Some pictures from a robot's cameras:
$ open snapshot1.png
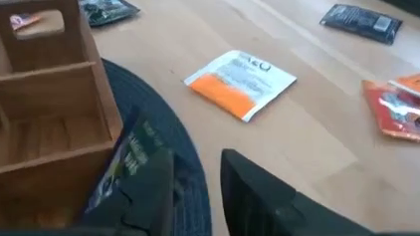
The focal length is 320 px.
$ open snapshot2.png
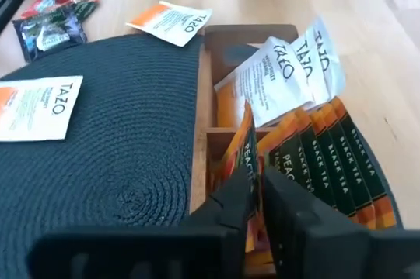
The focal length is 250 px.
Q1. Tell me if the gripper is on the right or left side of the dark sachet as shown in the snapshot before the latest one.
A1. left

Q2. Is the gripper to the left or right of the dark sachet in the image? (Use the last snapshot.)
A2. right

